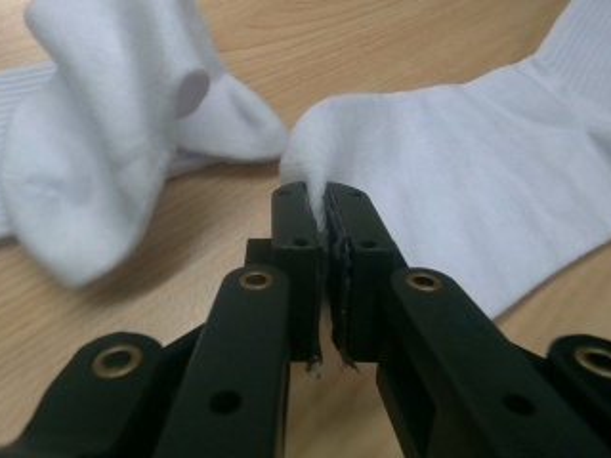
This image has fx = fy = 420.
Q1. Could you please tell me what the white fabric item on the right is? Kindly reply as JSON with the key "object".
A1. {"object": "sock"}

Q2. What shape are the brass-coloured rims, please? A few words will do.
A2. Round, like rings

Q3. Measure the point at (170,390) to the sock at (495,180), straight line. Use a full sentence.
A3. The point at (170,390) and the sock at (495,180) sit about 13.9 cm from each other.

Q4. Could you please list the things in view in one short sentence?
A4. Two white socks and a black gripper are in view over a wood-grain surface.

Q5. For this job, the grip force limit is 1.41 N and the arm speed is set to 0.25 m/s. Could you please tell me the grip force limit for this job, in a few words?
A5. 1.41 N

Q6. Camera-to-sock at (495,180) range? Use a full sentence.
A6. The sock at (495,180) lies at roughly 15.8 cm from the camera.

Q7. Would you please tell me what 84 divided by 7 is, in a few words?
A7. It is 12

Q8. What's the depth to the point at (182,86)? Use a full sentence.
A8. The z-distance from the camera to the point at (182,86) is 10.0 cm.

